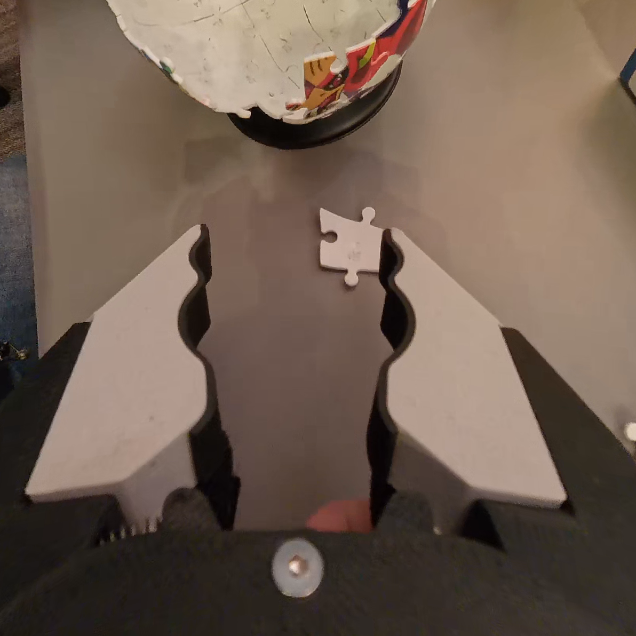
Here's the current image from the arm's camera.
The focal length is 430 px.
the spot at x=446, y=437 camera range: 7.3 cm
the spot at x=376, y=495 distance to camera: 16.2 cm
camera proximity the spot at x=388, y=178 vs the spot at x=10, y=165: the spot at x=388, y=178
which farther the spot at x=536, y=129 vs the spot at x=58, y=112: the spot at x=58, y=112
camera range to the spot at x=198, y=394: 7.7 cm
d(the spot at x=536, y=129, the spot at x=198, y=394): 17.6 cm
